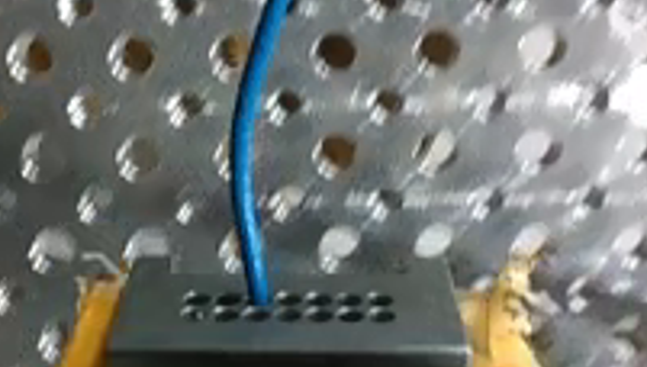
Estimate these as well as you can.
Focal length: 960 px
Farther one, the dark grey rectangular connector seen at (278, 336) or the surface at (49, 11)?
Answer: the surface at (49, 11)
